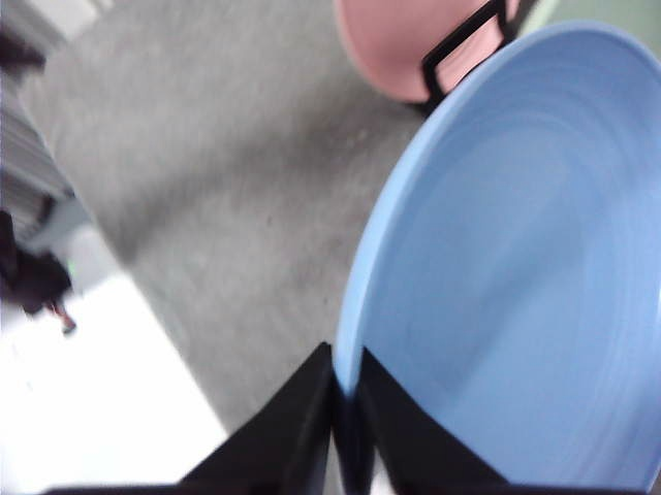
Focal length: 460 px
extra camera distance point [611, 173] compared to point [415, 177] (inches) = 3
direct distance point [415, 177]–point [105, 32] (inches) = 29
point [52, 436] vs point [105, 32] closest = point [52, 436]
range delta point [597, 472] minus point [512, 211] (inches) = 1
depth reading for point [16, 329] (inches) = 20
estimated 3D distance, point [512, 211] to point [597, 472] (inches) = 4
